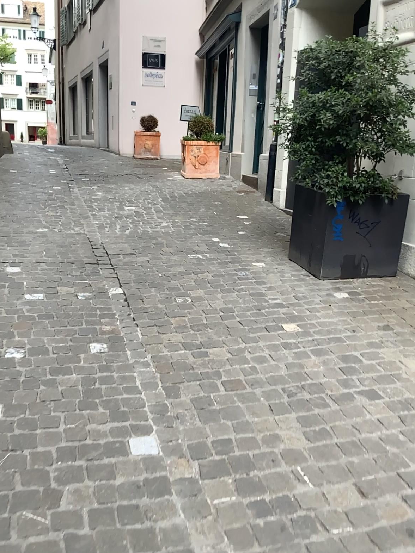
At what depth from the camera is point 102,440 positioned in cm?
213

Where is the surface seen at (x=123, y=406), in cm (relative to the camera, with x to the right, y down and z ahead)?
(-36, 55, 238)

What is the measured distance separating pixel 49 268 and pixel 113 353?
1.39m

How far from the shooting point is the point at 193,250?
4697mm

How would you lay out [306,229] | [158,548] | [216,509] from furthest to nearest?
1. [306,229]
2. [216,509]
3. [158,548]

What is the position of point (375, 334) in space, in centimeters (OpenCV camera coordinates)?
(93, 32, 313)

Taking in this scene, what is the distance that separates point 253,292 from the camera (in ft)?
12.2

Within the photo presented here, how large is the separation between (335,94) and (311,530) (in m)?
2.85

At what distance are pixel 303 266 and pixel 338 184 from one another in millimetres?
714

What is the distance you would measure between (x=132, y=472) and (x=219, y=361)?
0.93 m

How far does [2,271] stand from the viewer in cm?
383

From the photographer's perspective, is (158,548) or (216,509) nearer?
(158,548)

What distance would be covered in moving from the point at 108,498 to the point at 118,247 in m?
3.04

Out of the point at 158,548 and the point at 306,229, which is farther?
the point at 306,229

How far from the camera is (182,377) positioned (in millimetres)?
2642

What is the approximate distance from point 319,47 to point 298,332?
2145 millimetres

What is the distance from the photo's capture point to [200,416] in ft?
7.68

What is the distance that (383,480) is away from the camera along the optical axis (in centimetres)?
199

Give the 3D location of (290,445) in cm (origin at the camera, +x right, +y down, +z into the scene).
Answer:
(32, 66, 217)

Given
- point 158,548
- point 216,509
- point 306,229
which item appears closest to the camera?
point 158,548

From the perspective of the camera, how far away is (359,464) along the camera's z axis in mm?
2071

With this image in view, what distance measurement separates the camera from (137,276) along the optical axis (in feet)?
13.0
